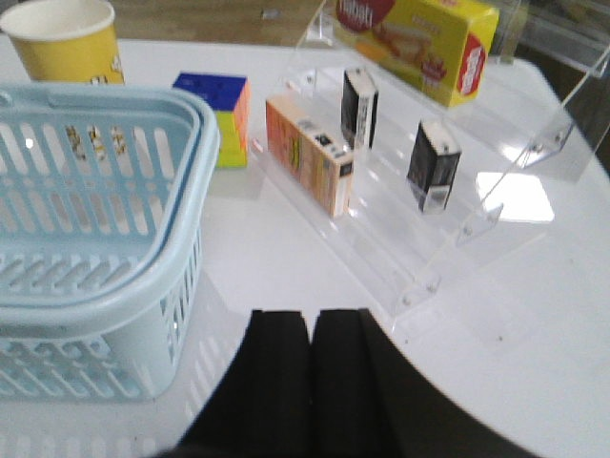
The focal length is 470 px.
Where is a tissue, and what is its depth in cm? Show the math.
Pixel: (434, 165)
Edge pixels: (422, 211), (443, 124)
Apparent size = √((443 − 422)² + (211 − 124)²) = 89 px
Physical size ≈ 8.1 cm
Depth = focal length × physical size ÷ apparent size = 470 × 8.1 ÷ 89 = 42.8 cm
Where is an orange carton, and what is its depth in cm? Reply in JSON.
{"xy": [310, 154], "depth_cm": 52.2}
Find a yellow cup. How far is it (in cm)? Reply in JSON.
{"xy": [70, 39], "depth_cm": 48.6}
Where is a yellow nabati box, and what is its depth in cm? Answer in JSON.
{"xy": [429, 39], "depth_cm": 43.4}
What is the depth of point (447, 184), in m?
0.42
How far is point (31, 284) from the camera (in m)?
0.46
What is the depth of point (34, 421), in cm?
37.7
